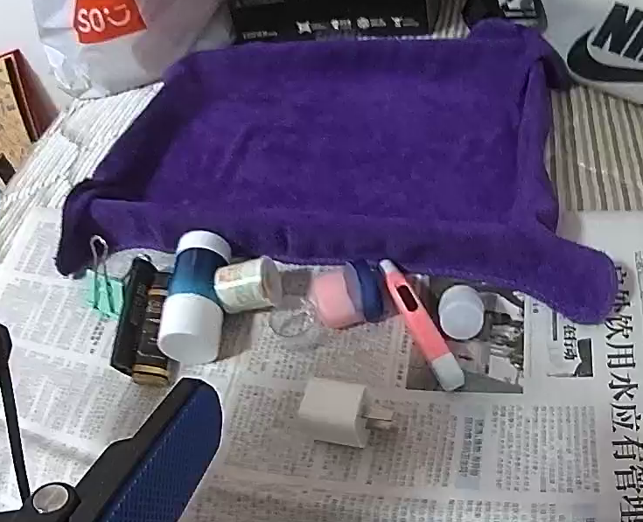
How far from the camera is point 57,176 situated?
0.501 metres

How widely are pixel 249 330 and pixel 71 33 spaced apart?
0.405 meters

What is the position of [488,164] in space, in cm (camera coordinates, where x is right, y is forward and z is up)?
(11.3, 34.9, 6.6)

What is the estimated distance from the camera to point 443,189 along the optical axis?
34.5cm

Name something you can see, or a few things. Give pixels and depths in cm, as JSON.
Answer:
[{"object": "purple towel-lined tray", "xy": [345, 135], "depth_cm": 40.8}, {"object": "white cap", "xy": [463, 312], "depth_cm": 26.7}, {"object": "white charger", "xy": [340, 414], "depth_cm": 24.5}, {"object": "digital thermometer", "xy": [416, 323], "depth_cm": 27.7}, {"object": "blue-and-white bottle", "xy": [189, 292], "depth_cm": 30.9}]

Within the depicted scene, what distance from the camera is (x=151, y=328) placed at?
325 mm

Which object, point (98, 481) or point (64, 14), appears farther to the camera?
point (64, 14)

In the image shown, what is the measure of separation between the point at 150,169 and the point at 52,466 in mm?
254

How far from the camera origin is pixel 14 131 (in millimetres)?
842

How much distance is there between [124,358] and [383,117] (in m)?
0.261

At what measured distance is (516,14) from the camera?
36.1 cm

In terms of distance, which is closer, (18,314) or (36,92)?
(18,314)

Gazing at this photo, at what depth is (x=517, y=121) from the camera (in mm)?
368

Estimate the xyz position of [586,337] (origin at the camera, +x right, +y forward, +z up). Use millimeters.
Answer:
(137, 256, -43)

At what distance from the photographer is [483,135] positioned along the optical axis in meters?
0.370

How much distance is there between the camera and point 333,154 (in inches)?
15.66

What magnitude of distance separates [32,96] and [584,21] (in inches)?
34.96

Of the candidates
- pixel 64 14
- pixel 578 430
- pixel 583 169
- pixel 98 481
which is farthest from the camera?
pixel 64 14
